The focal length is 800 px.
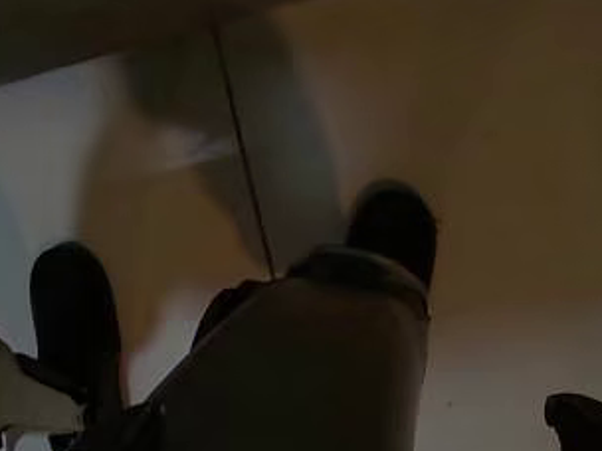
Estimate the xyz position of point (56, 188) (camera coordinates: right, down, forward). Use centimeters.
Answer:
(-19.2, -2.8, 62.9)

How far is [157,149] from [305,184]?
11.7 centimetres

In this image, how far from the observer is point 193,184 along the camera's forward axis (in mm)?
613

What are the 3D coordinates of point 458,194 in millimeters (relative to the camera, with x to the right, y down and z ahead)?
(113, -22, 588)

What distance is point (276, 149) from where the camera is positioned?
1.981 ft

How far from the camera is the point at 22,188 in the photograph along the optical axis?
63.3 centimetres

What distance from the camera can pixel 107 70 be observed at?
61.8 centimetres

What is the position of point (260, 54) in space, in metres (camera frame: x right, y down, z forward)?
(-0.031, -0.124, 0.601)

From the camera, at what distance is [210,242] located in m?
0.614

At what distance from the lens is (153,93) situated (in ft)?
2.016

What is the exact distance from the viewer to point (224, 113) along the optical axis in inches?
23.95

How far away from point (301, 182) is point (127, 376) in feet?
0.679

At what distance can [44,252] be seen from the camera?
62.5 centimetres

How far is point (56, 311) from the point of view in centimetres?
61.3

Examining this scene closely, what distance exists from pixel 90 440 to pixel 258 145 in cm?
51.5
